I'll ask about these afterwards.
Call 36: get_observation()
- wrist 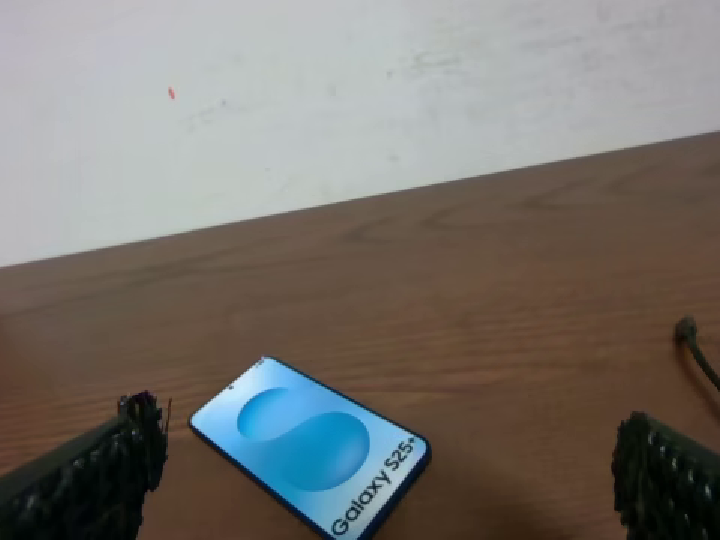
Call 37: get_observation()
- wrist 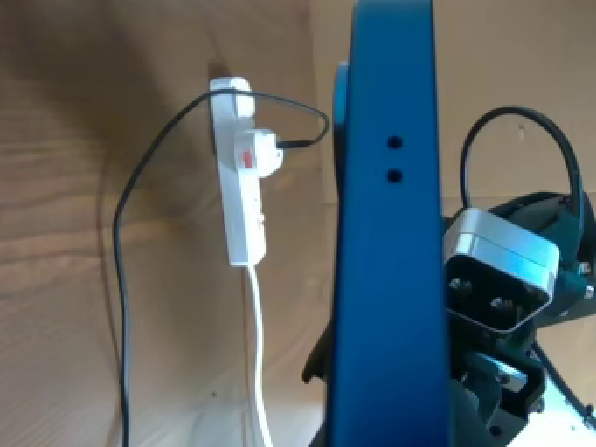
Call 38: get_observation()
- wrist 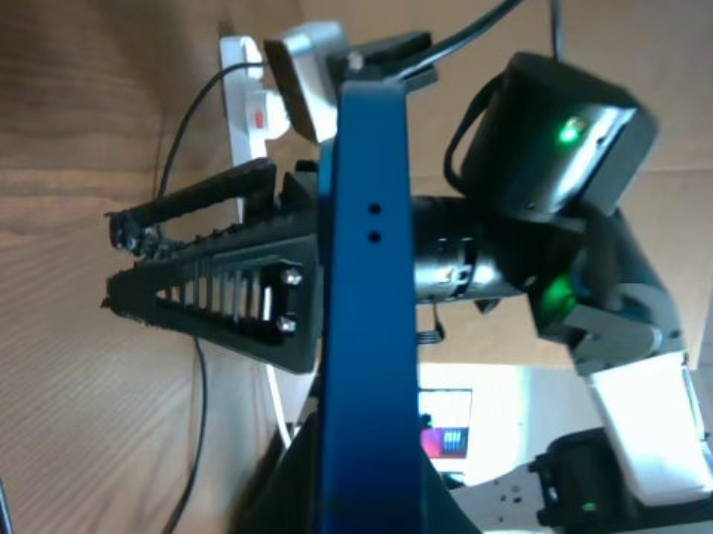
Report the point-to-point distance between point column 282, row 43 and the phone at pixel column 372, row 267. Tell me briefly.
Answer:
Approximately 13.2 cm.
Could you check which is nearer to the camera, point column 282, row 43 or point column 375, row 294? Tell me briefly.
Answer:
Point column 375, row 294, it seems.
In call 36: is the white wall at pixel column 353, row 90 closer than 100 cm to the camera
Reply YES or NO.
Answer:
YES
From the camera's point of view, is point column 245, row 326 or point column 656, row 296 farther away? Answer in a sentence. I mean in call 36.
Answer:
Point column 245, row 326 is deeper.
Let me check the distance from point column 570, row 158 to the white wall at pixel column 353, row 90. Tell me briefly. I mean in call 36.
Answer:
Looks like 28.3 cm.
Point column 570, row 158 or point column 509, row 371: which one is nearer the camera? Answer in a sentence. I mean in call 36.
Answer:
Point column 509, row 371 is closest.
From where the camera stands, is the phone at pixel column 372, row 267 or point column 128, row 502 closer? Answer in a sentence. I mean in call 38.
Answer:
The phone at pixel column 372, row 267 is nearer the lens.
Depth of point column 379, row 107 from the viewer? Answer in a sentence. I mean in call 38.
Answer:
The depth is 9.5 cm.
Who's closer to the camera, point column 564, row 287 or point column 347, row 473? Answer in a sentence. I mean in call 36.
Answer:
Point column 347, row 473 is in front.
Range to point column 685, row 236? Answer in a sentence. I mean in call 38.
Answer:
I'd say 88.5 cm.
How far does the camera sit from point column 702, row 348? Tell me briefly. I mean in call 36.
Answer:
Approximately 30.3 cm.
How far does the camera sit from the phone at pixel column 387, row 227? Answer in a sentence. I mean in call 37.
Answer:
I'd estimate 7.8 cm.
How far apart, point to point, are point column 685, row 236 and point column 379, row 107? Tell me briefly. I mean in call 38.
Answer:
Best guess: 99.7 cm.
